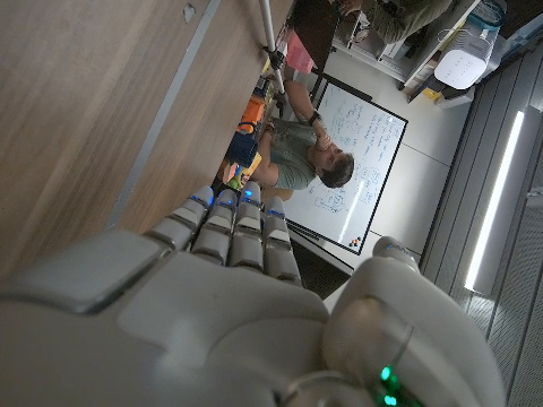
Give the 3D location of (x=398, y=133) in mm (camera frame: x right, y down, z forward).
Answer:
(1167, -587, 2179)

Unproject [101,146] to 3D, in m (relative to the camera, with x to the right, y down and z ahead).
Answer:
(-0.143, -0.045, 0.233)

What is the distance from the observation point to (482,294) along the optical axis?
150.0cm

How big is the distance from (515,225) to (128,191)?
2147 millimetres

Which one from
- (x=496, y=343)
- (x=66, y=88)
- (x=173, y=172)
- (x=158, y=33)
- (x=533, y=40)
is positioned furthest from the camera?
(x=533, y=40)

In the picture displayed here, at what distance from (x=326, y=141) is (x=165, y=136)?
120.3 centimetres

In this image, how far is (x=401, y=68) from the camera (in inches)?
92.90

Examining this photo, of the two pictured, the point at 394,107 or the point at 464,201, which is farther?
the point at 394,107

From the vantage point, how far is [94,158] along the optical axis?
230mm

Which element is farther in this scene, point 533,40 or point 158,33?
point 533,40

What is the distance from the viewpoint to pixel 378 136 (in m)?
2.184

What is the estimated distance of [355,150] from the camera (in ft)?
7.157

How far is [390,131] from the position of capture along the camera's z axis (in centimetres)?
218.2

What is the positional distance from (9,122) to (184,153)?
8.63 inches

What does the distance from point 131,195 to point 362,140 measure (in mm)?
2189

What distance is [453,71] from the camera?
6.120ft

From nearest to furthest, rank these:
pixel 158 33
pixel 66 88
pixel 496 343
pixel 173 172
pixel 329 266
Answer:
1. pixel 66 88
2. pixel 158 33
3. pixel 173 172
4. pixel 329 266
5. pixel 496 343

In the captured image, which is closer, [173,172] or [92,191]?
[92,191]

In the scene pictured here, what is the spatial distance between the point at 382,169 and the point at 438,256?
2.919ft

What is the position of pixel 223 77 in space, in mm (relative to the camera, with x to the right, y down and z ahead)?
(-71, -179, 400)

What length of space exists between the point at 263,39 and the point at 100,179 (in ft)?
1.303

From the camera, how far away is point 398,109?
248.1 cm

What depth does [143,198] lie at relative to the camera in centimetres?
32.4
